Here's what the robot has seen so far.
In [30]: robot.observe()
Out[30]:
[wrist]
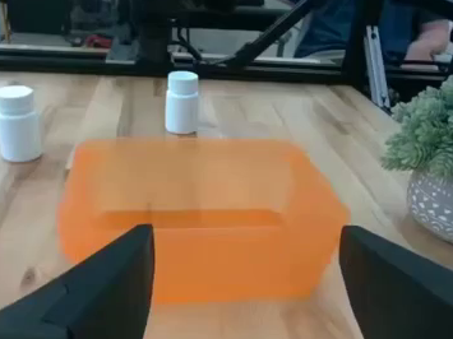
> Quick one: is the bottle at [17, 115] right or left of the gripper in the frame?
Left
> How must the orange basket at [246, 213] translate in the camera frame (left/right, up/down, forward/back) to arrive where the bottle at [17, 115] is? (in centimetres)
Left by 23 centimeters / up by 9 centimeters / forward by 3 centimeters
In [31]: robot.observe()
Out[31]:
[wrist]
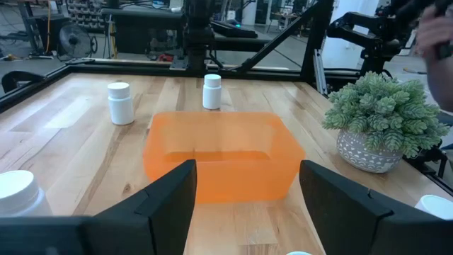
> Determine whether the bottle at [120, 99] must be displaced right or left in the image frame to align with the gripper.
Right
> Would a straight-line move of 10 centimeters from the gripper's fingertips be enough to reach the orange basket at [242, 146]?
No
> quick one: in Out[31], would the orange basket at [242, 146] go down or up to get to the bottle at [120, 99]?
Up
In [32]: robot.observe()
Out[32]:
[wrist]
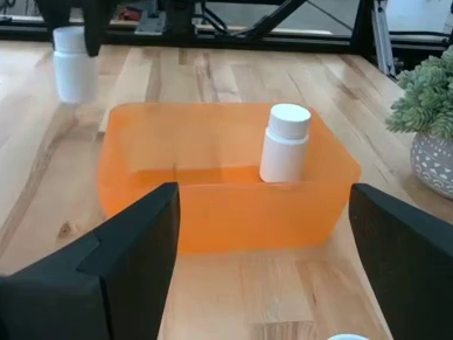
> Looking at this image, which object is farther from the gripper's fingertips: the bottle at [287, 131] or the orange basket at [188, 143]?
The orange basket
